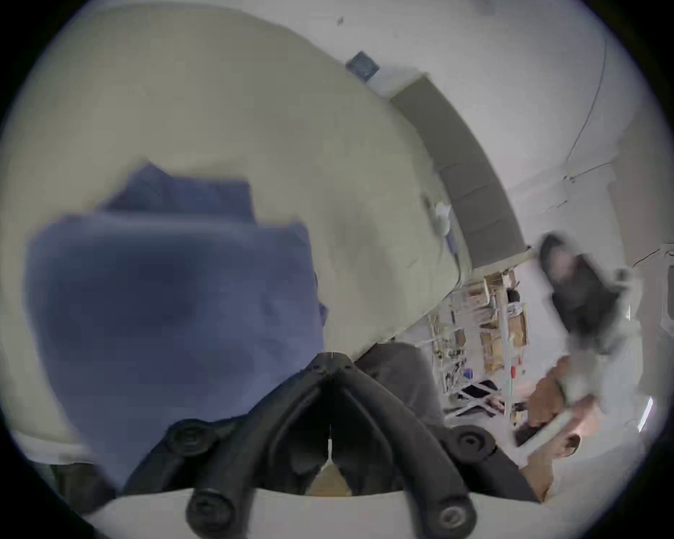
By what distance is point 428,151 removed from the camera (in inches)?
33.57

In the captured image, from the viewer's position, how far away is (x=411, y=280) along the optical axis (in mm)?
389

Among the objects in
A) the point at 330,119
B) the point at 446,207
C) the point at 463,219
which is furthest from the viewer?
the point at 463,219

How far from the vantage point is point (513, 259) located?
701 mm

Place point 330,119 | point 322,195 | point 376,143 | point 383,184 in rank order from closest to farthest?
point 322,195 → point 330,119 → point 383,184 → point 376,143

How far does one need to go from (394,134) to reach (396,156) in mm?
169

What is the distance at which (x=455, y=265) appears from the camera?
68.0 cm

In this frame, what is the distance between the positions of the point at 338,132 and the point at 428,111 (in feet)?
3.030

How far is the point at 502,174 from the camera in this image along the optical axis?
761mm

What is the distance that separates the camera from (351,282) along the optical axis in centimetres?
26.6

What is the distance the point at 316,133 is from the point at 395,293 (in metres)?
0.292

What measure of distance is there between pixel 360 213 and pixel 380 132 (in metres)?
0.377

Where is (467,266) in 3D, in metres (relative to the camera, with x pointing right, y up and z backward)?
(0.552, 0.014, -0.755)

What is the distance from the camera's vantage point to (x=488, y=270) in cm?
78.0

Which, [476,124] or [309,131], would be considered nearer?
[309,131]

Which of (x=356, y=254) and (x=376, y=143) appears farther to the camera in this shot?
(x=376, y=143)

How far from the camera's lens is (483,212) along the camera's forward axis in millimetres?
738

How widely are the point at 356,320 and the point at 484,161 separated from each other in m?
0.973

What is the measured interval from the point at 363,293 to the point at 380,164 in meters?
0.302

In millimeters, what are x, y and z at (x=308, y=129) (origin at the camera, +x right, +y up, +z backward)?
(-43, 212, -260)

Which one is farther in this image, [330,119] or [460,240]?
[460,240]

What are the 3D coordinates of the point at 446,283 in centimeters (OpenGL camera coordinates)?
(33.6, -4.4, -56.7)

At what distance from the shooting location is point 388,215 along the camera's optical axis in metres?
0.372
